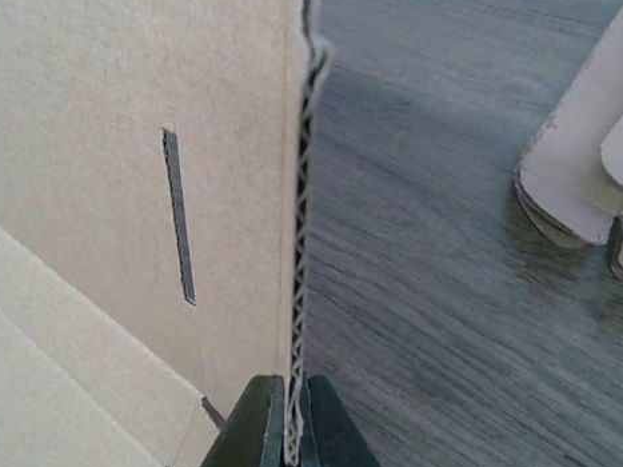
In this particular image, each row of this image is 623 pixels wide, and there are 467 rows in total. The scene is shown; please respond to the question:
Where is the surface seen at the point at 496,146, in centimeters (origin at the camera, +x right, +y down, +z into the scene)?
(12.2, -5.8, 35.0)

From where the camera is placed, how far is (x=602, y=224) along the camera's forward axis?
0.938 ft

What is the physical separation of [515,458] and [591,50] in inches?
12.27

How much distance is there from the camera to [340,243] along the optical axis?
0.314 meters

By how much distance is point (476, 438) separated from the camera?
24.7 centimetres

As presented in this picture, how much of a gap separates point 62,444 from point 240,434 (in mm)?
141

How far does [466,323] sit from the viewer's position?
0.280 metres

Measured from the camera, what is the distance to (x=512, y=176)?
33.4 cm

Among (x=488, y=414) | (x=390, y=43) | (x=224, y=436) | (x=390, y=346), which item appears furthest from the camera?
(x=390, y=43)

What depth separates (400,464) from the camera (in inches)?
9.52

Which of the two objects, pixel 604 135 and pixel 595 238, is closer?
pixel 595 238

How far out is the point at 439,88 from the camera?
0.388m

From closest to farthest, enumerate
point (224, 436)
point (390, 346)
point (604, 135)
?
point (224, 436) < point (390, 346) < point (604, 135)

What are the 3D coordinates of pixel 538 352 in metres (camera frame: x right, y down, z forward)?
(0.113, 0.059, 0.268)

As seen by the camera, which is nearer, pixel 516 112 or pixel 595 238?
pixel 595 238

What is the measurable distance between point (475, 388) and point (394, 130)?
183 millimetres

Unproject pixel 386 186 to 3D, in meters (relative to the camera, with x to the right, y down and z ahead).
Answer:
(0.047, -0.031, 0.337)

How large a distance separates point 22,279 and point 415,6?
393mm

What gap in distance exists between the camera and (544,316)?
27.9 centimetres

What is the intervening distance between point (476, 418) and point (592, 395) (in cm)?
5.6

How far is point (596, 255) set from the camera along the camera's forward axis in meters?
0.297

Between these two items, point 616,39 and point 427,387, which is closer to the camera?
point 427,387

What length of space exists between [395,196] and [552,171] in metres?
0.093
